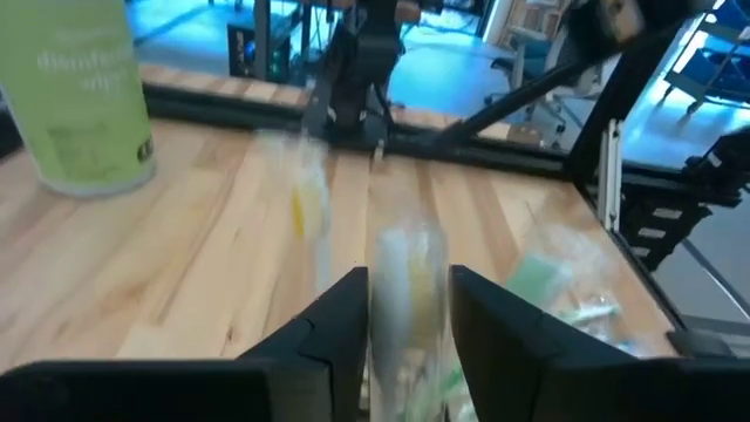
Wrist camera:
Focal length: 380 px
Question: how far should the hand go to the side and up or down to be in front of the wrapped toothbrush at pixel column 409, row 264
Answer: 0.1 inches left, then 0.4 inches up

